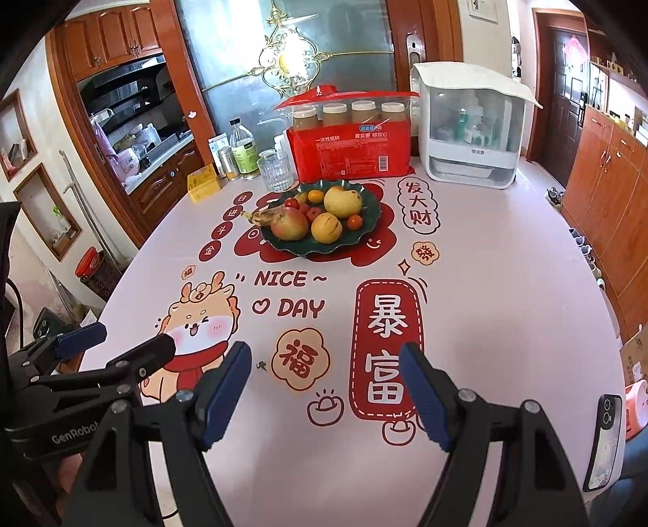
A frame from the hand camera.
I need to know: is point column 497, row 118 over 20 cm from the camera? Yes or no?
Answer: Yes.
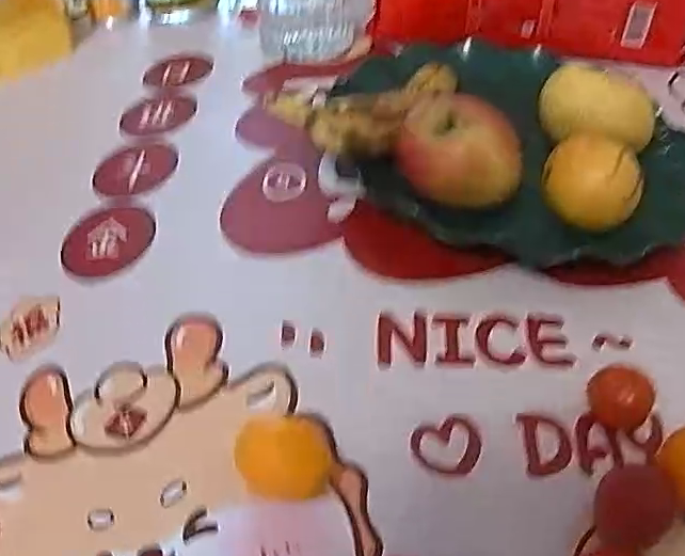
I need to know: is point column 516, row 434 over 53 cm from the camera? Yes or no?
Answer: No.
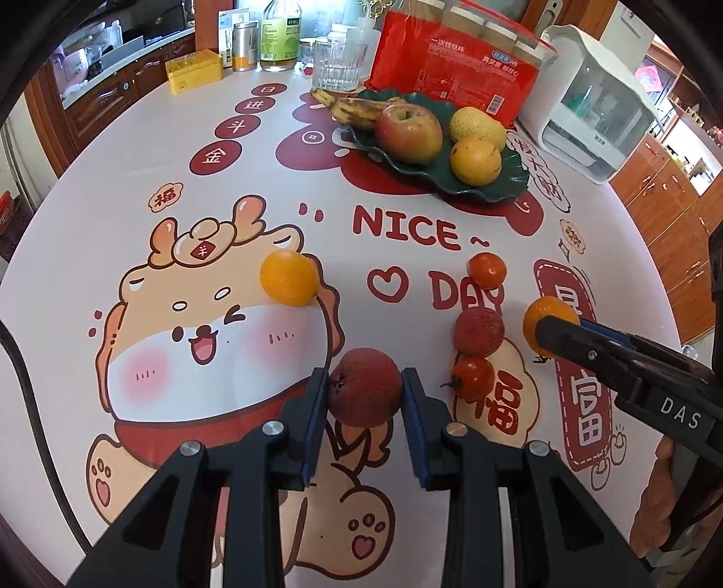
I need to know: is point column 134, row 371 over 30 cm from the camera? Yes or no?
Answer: No.
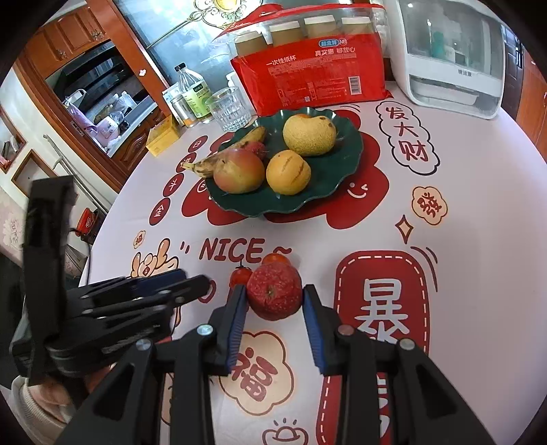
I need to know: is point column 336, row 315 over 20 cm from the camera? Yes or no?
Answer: No.
